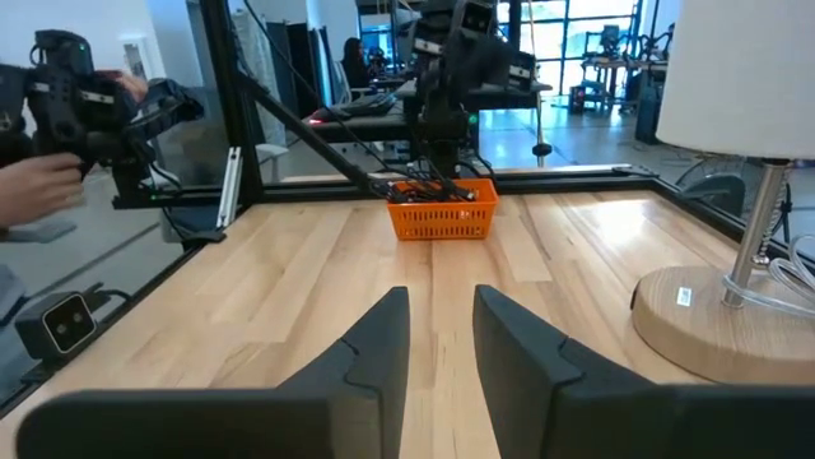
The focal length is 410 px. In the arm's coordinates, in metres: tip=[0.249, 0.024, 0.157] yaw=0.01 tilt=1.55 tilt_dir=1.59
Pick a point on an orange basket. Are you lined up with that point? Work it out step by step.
Orange basket: pixel (438, 209)
Where the gripper would land if it went straight down: below the image
Gap right in the image ≈ 0.027 m
Gap up in the image ≈ 0.428 m
Image right, in the arm's axes = (cos(yaw), sin(yaw)) = (cos(0.01), sin(0.01)) = (1.000, 0.010)
Image up, in the arm's axes = (-sin(yaw), cos(yaw)) = (-0.010, 1.000)
Move = gap right × image right + gap up × image up = 0.027 × (1.000, 0.010) + 0.428 × (-0.010, 1.000) = (0.023, 0.428) m
Target = tip + move = (0.249, 0.024) + (0.023, 0.428) = (0.272, 0.452) m
Length of the move = √(0.023² + 0.428²) = 0.429 m
Lined up (within 0.02 m)? 0.429 ≥ 0.02, so no
